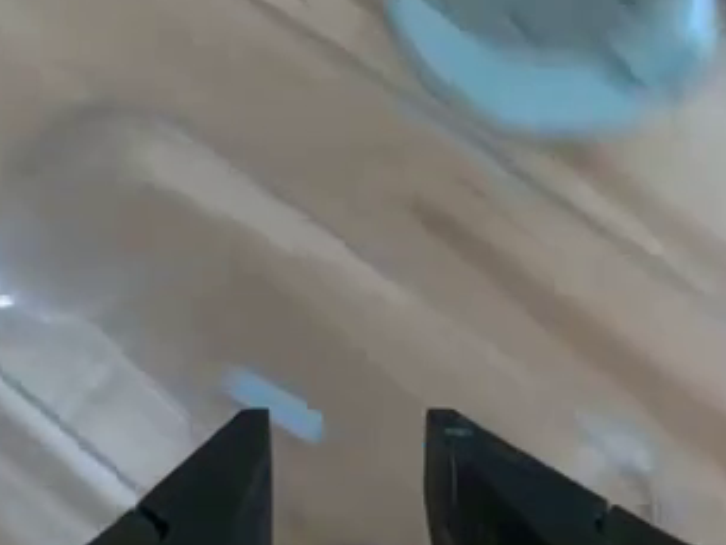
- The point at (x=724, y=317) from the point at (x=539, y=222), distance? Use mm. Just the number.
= 61
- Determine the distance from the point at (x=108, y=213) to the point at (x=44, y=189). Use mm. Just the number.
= 23
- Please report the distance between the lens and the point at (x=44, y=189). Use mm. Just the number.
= 238
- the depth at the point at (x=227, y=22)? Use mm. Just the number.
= 257
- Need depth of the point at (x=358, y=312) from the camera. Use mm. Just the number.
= 236
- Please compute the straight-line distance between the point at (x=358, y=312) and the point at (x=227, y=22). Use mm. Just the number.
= 107
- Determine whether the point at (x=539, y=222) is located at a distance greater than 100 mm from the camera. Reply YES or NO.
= YES
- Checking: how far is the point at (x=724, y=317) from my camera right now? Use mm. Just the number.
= 243
